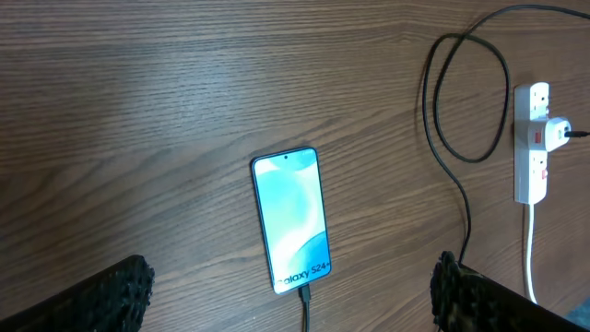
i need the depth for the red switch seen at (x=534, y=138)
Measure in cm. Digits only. 47.3
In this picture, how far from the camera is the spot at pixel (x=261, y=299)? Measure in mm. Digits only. 336
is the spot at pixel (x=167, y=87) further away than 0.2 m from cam yes
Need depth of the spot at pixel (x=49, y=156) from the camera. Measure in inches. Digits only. 9.2
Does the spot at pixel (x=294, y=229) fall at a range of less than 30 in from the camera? yes
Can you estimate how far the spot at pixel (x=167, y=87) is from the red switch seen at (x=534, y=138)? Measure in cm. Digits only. 53.7
